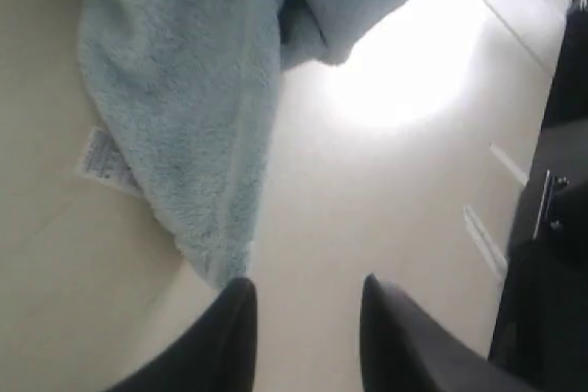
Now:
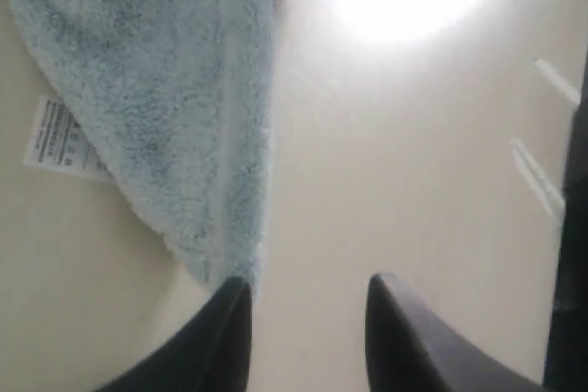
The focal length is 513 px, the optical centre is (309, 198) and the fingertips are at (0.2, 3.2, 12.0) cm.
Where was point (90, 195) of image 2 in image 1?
[120, 204]
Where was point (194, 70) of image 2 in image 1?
[215, 114]
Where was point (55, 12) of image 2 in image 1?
[114, 66]
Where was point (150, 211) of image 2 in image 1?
[168, 215]
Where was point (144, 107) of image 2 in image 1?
[174, 139]
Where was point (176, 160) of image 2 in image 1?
[194, 178]
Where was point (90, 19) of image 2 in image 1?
[141, 73]
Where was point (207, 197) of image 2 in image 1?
[215, 205]
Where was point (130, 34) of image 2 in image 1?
[168, 86]
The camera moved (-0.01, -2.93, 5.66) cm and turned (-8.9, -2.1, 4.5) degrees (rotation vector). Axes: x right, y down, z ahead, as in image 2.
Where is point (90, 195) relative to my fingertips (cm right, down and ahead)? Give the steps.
In image 1: (120, 204)
Lens distortion: small
Without the rotation = (120, 204) rotated by (8.9, 2.1, -4.5) degrees = (138, 138)
Disparity in y = 138 − 195 = -57 px
Pixels from centre = 138 − 198 = -60 px
Depth = (focal length × move down − pixels from centre × move ahead) ÷ disparity = (513 × (-2.93) − (-60) × 5.66) ÷ (-57) = (-1503.09 − (-339.6)) ÷ (-57) = -1163.49 ÷ (-57) = 20.4 cm
Right of the camera = (x − centre x) × depth ÷ focal length = (90 − 309) × 20.4 ÷ 513 = -8.7 cm
Down from the camera = (y − centre y) × depth ÷ focal length = (195 − 198) × 20.4 ÷ 513 = -0.1 cm
Offset = (right, down, depth) − fingertips = (-8.7, -0.1, 20.4) − (0.2, 3.2, 12.0) = (-8.9, -3.3, 8.4) cm
Between the fingers? no
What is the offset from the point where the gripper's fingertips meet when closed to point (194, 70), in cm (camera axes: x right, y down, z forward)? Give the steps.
In image 1: (215, 114)
Lens distortion: small
Without the rotation = (215, 114) rotated by (8.9, 2.1, -4.5) degrees = (222, 38)
Disparity in y = 38 − 70 = -32 px
Pixels from centre = 38 − 198 = -160 px
Depth = (focal length × move down − pixels from centre × move ahead) ÷ disparity = (513 × (-2.93) − (-160) × 5.66) ÷ (-32) = (-1503.09 − (-905.6)) ÷ (-32) = -597.49 ÷ (-32) = 18.7 cm
Right of the camera = (x − centre x) × depth ÷ focal length = (194 − 309) × 18.7 ÷ 513 = -4.2 cm
Down from the camera = (y − centre y) × depth ÷ focal length = (70 − 198) × 18.7 ÷ 513 = -4.7 cm
Offset = (right, down, depth) − fingertips = (-4.2, -4.7, 18.7) − (0.2, 3.2, 12.0) = (-4.4, -7.9, 6.7) cm
Between the fingers? no
